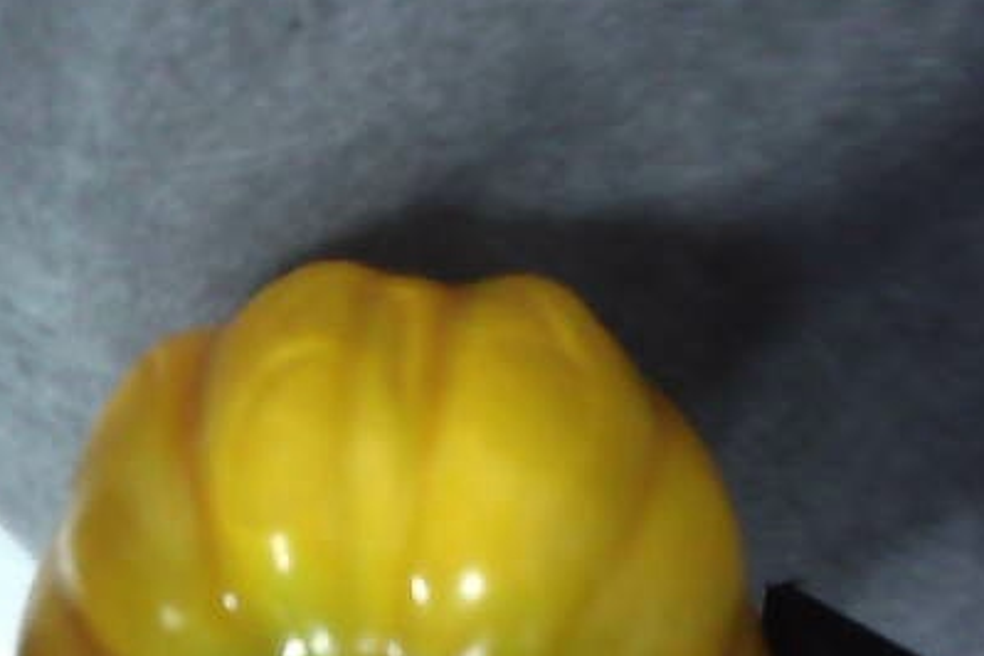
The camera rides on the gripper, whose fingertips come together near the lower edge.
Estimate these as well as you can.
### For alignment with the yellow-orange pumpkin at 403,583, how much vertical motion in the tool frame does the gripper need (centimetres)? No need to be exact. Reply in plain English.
2 cm up relative to the gripper axis.

